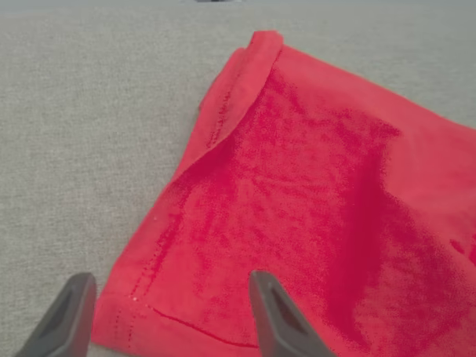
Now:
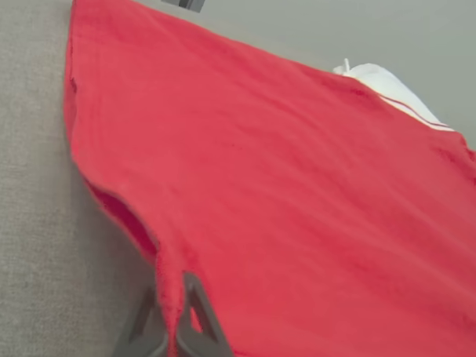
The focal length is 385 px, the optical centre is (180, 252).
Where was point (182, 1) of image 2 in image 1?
out of view
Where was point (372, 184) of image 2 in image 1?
out of view
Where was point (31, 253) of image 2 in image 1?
out of view
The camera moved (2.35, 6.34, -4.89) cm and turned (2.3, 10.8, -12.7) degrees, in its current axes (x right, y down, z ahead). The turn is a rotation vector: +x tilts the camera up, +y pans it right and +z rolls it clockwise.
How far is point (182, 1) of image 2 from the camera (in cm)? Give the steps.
Same point in image 1: out of view, so can't triangulate
Depth by eye ≈ 65.2 cm
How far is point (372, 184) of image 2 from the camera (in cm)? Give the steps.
Same point in image 1: out of view, so can't triangulate
Depth by eye ≈ 27.4 cm
